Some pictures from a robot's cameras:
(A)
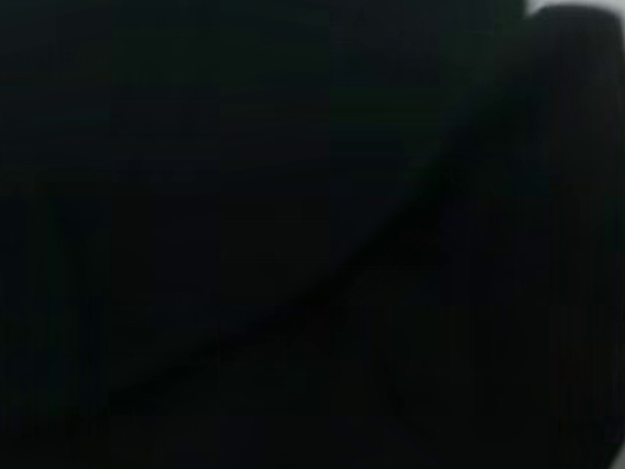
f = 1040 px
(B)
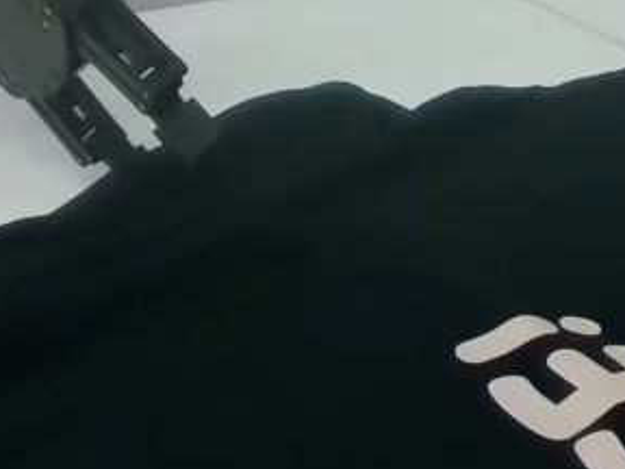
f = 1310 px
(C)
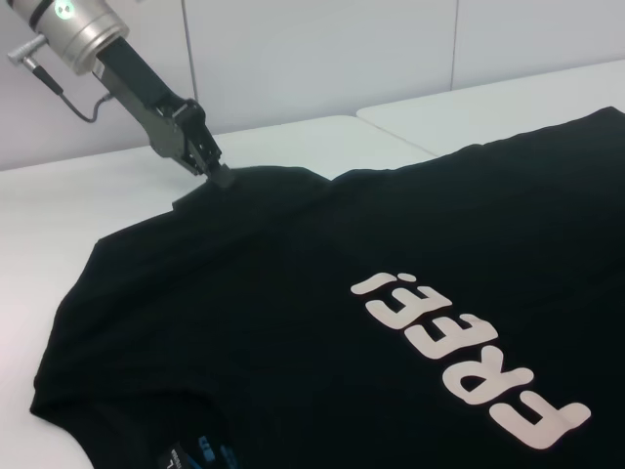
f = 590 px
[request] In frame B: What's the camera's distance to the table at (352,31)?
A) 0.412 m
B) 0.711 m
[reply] B
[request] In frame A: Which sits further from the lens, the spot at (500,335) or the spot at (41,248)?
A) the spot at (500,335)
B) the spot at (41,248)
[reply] B
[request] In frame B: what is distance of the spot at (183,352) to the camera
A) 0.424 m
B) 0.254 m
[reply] A
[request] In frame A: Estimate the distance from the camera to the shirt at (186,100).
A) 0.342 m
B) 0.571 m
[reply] A
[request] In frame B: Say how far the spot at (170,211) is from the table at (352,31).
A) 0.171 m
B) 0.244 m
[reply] B
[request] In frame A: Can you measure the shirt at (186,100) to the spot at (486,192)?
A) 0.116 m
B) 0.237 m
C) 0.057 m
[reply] A
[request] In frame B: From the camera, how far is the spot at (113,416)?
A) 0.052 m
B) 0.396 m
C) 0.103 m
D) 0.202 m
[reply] B
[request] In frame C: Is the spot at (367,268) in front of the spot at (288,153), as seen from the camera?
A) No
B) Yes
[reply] B
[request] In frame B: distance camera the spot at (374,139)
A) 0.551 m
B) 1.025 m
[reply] A
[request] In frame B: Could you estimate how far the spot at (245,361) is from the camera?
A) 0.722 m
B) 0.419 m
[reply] B
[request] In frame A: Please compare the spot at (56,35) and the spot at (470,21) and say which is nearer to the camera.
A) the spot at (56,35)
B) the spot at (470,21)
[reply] B
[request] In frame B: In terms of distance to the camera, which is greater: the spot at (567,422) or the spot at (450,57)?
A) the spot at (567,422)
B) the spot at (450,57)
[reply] B
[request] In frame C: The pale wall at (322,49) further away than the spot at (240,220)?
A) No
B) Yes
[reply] B
